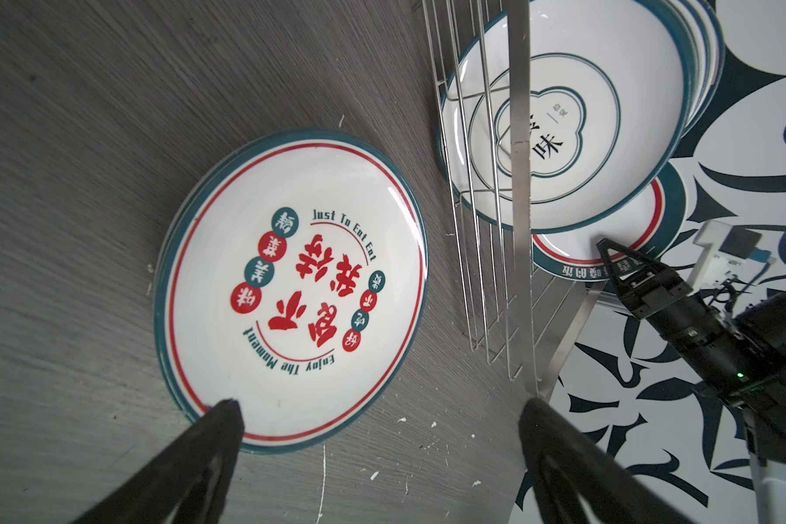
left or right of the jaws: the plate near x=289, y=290 Left
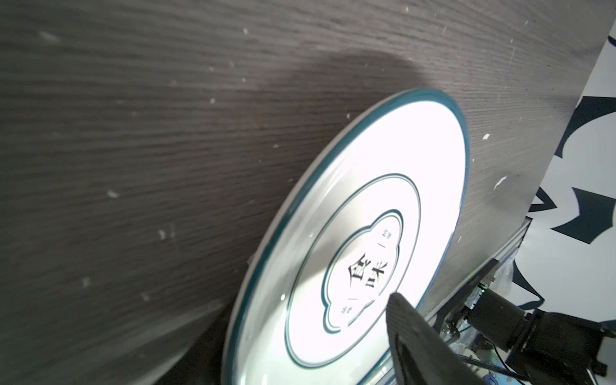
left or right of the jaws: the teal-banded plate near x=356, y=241 Right
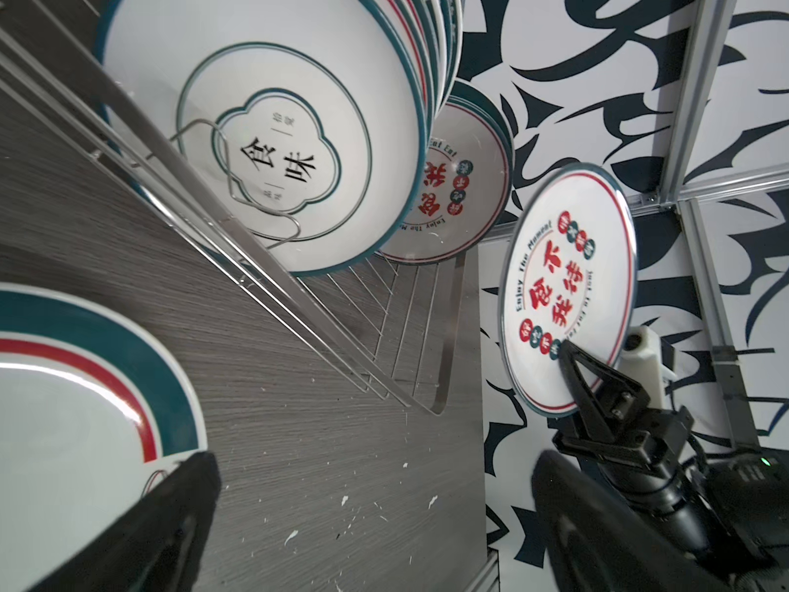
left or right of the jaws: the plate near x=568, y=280 Right
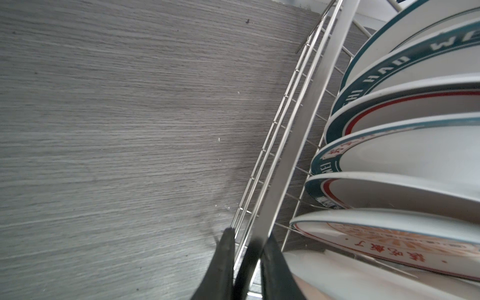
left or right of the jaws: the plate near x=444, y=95 Right
